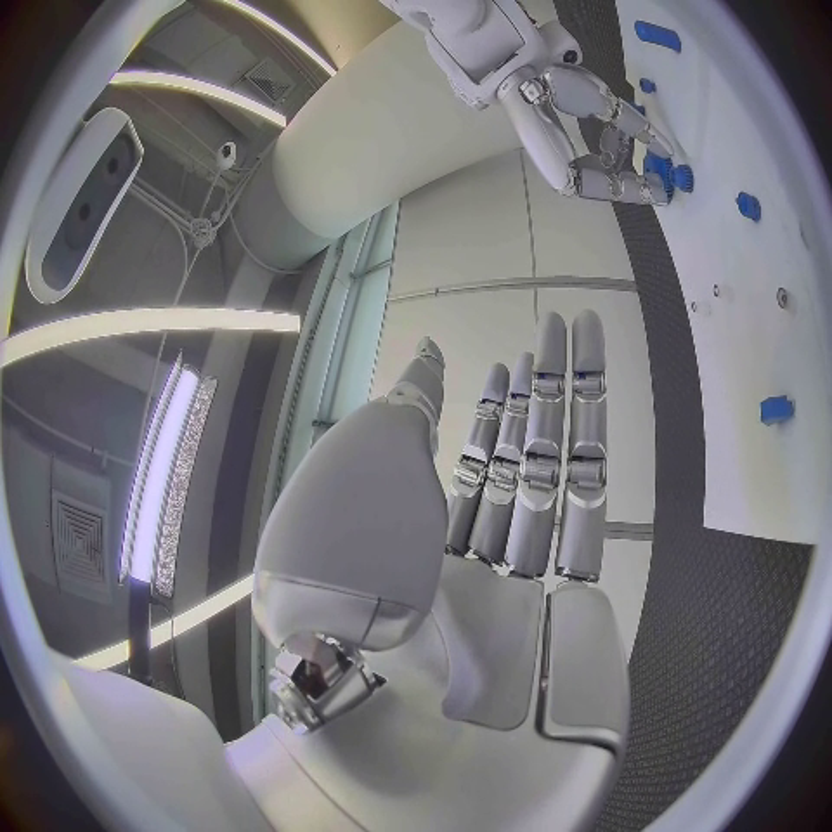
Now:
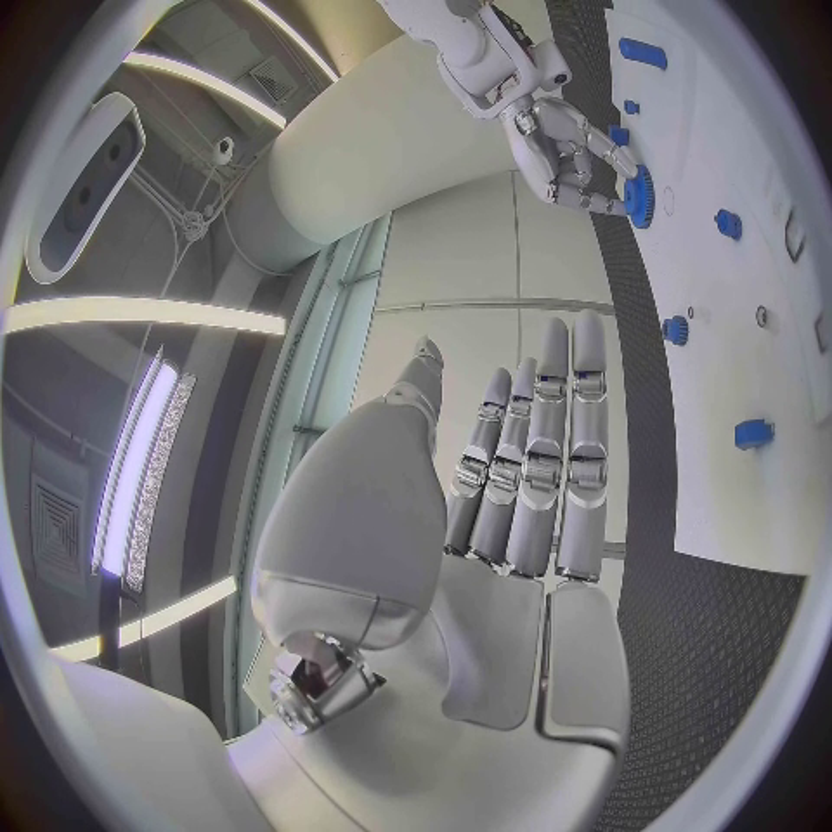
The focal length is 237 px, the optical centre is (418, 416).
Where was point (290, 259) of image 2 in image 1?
[300, 256]
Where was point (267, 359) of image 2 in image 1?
[283, 357]
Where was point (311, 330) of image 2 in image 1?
[324, 325]
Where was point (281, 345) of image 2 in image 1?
[296, 342]
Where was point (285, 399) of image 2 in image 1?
[302, 395]
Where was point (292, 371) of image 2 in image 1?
[308, 367]
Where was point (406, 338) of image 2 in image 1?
[421, 326]
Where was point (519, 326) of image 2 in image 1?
[535, 308]
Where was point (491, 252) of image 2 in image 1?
[503, 233]
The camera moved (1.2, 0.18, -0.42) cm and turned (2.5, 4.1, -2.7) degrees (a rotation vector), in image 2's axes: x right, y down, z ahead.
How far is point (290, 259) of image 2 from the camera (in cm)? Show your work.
Match in image 1: (300, 256)
Lens distortion: too large to triangulate
Estimated depth ≈ 126.4 cm
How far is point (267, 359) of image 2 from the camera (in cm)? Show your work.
Match in image 1: (283, 357)
Lens distortion: too large to triangulate
Estimated depth ≈ 140.1 cm
